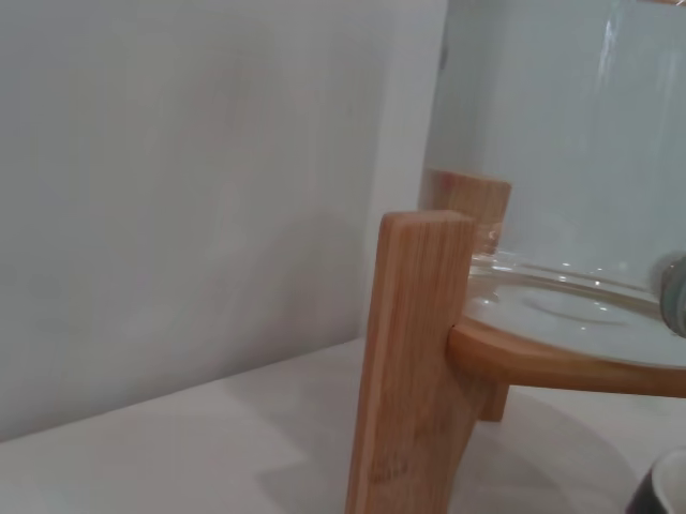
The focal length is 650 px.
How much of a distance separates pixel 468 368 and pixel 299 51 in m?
0.223

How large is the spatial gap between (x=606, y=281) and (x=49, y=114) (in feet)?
0.841

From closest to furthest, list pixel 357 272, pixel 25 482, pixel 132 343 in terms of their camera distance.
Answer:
pixel 25 482 < pixel 132 343 < pixel 357 272

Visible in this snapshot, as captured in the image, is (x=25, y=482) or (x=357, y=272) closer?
(x=25, y=482)

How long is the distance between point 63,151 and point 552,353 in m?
0.229

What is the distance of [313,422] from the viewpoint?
36.3cm

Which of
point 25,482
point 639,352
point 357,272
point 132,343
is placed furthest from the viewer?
point 357,272

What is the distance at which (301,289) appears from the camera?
441 mm

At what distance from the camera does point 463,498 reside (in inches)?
12.36

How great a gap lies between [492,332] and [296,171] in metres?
0.202

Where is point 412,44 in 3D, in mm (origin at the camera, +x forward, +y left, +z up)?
(441, -51, 145)

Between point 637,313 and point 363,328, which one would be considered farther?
point 363,328

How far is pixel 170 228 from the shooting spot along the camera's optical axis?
0.355m

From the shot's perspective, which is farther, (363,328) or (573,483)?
(363,328)

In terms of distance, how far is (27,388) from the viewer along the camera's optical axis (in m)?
0.328

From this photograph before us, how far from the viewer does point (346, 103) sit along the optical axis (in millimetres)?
417

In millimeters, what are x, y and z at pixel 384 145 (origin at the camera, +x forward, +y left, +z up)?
(454, -34, 80)

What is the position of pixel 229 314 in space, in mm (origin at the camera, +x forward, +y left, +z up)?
(404, 65, -34)

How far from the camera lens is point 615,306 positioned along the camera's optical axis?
28.0cm

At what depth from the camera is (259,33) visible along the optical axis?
1.163ft

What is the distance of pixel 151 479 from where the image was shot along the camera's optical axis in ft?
0.990

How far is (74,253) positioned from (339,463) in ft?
0.549

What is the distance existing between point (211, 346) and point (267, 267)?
6.0 centimetres
